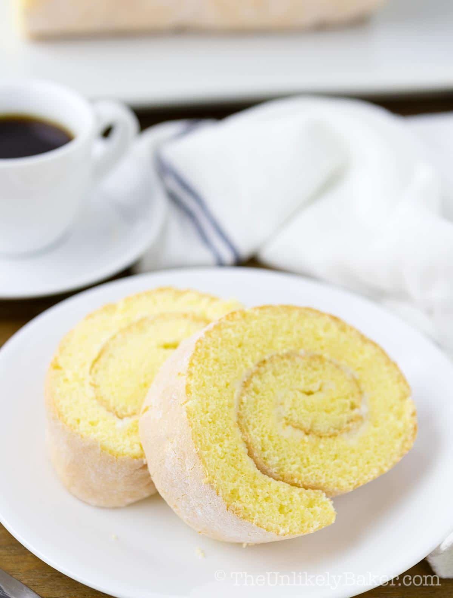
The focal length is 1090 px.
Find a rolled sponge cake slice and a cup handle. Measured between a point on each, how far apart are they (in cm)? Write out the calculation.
Rolled sponge cake slice: pixel (273, 423), depth ≈ 40.4 cm
Cup handle: pixel (115, 136), depth ≈ 55.3 cm
Difference across the image ≈ 14.8 cm
Depth difference = 55.3 − 40.4 = 14.9 cm
Straight-line distance = √(difference across the image² + depth difference²) = √(14.8² + 14.9²) = 21.0 cm
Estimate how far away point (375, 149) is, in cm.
56.9
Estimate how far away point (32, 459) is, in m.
0.422
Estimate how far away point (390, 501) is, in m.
0.412
